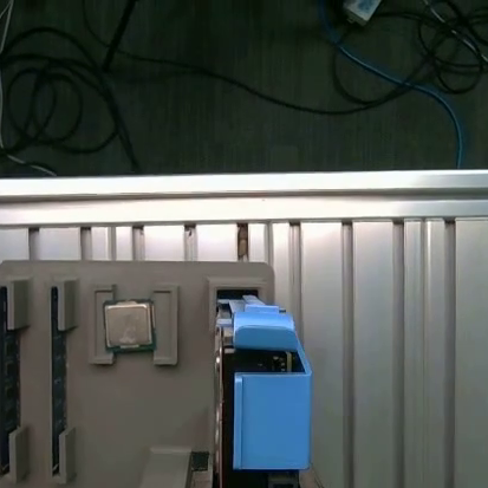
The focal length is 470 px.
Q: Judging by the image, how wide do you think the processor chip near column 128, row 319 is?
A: 3 cm.
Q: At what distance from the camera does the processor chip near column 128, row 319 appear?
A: 34 cm.
